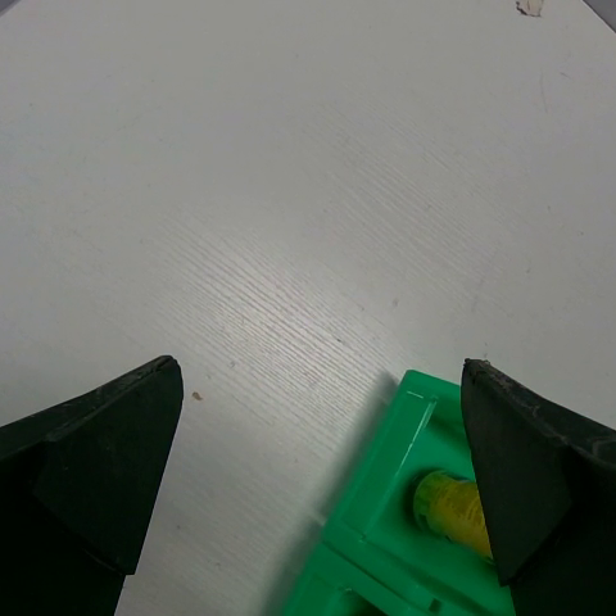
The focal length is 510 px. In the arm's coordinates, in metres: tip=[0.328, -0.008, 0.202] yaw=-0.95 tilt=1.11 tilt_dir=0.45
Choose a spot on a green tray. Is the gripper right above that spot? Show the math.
Green tray: pixel (374, 565)
Where the gripper would land: (236, 393)
Gap right in the image ≈ 0.073 m
Gap up in the image ≈ -0.096 m
Image right, in the arm's axes = (cos(yaw), sin(yaw)) = (cos(-0.95), sin(-0.95)) = (0.582, -0.813)
Image up, in the arm's axes = (-sin(yaw), cos(yaw)) = (0.813, 0.582)
Move = gap right * image right + gap up * image up = 0.073 * (0.582, -0.813) + (-0.096) * (0.813, 0.582) = (-0.036, -0.115) m
New position = tip + move = (0.328, -0.008) + (-0.036, -0.115) = (0.292, -0.123) m
Length of the move = sqrt((-0.036)^2 + (-0.115)^2) = 0.121 m
Lined up (within 0.02 m)? 0.121 >= 0.02, so no
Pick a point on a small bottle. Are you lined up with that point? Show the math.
Small bottle: pixel (447, 510)
Where the gripper would land: (236, 393)
Gap right in the image ≈ 0.119 m
Gap up in the image ≈ -0.069 m
Image right, in the arm's axes = (cos(yaw), sin(yaw)) = (cos(-0.95), sin(-0.95)) = (0.582, -0.813)
Image up, in the arm's axes = (-sin(yaw), cos(yaw)) = (0.813, 0.582)
Move = gap right * image right + gap up * image up = 0.119 * (0.582, -0.813) + (-0.069) * (0.813, 0.582) = (0.013, -0.137) m
New position = tip + move = (0.328, -0.008) + (0.013, -0.137) = (0.341, -0.145) m
Length of the move = sqrt(0.013^2 + (-0.137)^2) = 0.138 m
Lined up (within 0.02 m)? 0.138 >= 0.02, so no
